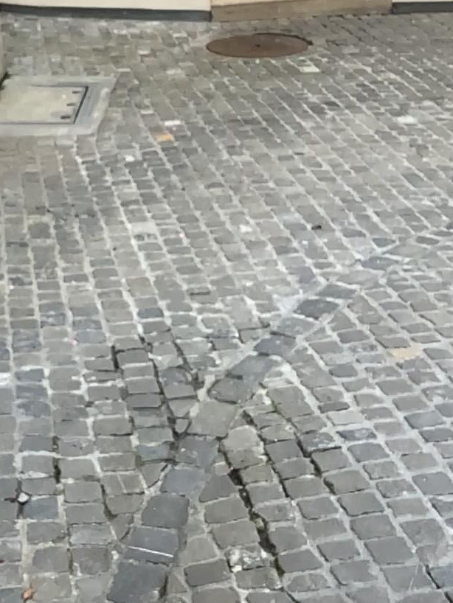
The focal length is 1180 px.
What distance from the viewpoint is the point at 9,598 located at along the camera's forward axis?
8.60ft

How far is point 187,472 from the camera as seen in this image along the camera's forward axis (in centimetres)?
315

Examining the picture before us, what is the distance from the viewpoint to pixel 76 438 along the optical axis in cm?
332

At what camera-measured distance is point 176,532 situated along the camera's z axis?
2881mm

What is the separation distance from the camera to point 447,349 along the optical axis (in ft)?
12.6

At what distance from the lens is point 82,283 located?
438 cm

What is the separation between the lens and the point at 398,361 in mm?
3775

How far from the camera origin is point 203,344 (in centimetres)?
391
